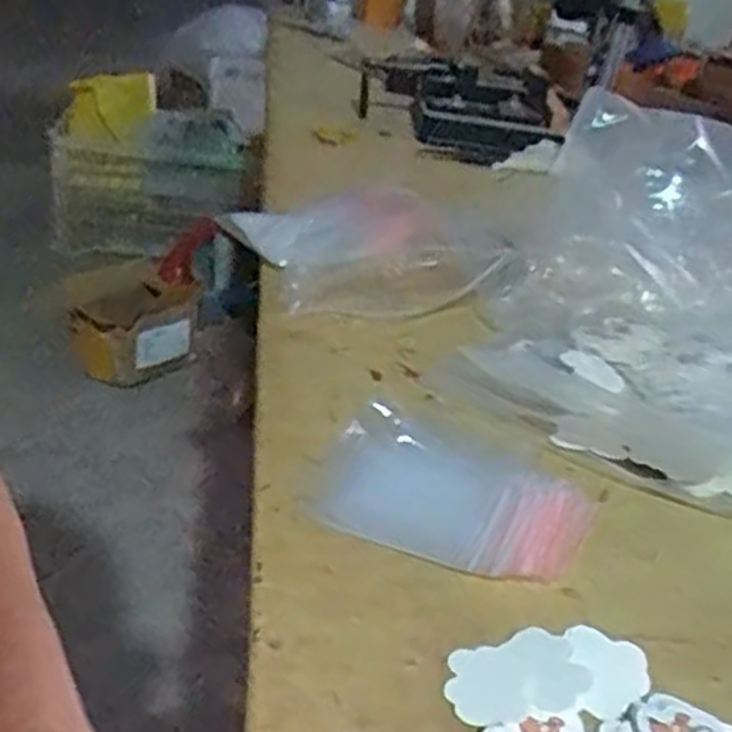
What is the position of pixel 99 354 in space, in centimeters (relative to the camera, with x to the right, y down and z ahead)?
(-54.2, -2.4, 180.9)

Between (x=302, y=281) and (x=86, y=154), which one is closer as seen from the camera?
(x=302, y=281)

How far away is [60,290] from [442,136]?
1173mm

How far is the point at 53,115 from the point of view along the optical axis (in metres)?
2.16

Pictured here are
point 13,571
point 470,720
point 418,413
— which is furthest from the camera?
point 418,413

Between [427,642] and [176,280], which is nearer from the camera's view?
[427,642]

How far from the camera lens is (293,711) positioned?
12.92 inches

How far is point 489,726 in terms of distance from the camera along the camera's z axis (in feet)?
1.08

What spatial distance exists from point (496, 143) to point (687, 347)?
57.2 centimetres

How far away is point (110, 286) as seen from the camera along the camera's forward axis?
1994mm

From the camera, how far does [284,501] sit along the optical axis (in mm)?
433

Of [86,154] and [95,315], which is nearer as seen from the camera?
[95,315]

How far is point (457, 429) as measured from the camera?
0.52 m

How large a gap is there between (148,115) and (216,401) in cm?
85.2

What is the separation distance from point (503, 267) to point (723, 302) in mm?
153

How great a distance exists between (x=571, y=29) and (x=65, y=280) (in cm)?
122.2

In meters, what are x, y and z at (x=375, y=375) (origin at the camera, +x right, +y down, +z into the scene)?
(0.006, 0.006, 0.559)

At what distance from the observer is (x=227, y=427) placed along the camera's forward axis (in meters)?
1.73

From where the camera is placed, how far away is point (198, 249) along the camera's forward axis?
1.97 metres

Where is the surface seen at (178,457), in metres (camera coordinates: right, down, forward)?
(-0.364, 0.177, 1.721)

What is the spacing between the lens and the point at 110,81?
2.20m

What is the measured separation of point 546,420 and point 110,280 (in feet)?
5.41

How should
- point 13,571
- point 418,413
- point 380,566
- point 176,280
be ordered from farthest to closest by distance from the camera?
point 176,280 > point 418,413 > point 380,566 > point 13,571
